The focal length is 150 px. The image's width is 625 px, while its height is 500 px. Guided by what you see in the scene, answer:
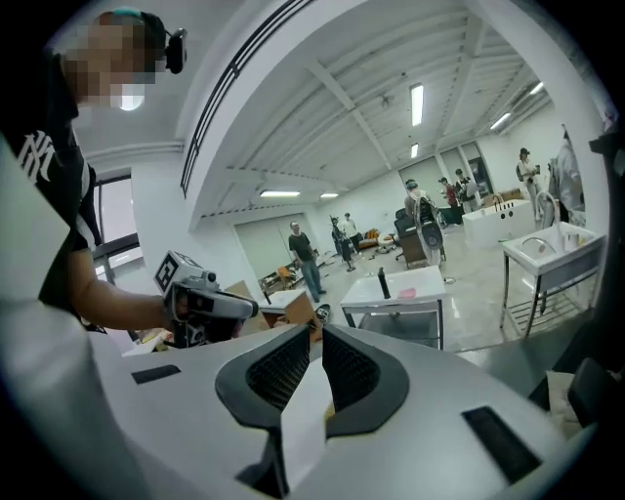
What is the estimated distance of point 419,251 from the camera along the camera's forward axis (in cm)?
242.1

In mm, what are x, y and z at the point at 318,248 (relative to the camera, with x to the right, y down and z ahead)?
(259, -188, 6080)

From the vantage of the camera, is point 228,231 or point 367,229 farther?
point 367,229

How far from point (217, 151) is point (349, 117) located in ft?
6.326

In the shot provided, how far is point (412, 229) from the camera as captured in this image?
2.426 m

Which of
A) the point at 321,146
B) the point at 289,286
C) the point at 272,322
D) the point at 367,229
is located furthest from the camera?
the point at 367,229

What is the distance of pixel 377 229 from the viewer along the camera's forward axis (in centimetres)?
531.8

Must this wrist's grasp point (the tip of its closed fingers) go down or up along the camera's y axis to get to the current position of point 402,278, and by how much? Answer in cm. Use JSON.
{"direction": "down", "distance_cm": 13.3}

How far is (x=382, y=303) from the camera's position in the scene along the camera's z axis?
2.763 ft

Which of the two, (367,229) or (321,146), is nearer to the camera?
(321,146)

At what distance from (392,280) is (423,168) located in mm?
5119

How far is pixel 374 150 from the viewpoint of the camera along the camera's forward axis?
3.054 m

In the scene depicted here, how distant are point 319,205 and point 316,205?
0.134m

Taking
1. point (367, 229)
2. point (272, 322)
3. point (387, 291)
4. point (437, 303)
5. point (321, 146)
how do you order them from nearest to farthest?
point (437, 303), point (387, 291), point (272, 322), point (321, 146), point (367, 229)

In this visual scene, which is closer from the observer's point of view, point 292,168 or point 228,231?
point 292,168

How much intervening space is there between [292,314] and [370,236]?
15.780 feet

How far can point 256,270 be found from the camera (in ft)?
13.464

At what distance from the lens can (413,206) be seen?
2.062 meters

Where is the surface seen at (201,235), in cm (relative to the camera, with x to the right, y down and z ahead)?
(-271.0, -42.3, 310.0)

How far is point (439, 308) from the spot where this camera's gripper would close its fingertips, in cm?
91.7

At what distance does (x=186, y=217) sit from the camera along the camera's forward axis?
2751 millimetres

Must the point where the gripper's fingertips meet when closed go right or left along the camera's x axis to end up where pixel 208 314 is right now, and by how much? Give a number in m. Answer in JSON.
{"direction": "left", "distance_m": 0.144}

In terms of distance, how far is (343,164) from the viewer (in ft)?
11.173

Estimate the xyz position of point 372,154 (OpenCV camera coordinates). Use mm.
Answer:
(1550, -2547, 3250)

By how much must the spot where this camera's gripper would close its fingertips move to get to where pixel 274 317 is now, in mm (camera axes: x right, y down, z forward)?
(-516, 848, 1815)

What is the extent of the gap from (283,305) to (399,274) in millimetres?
1150

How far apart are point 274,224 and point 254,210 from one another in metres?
0.878
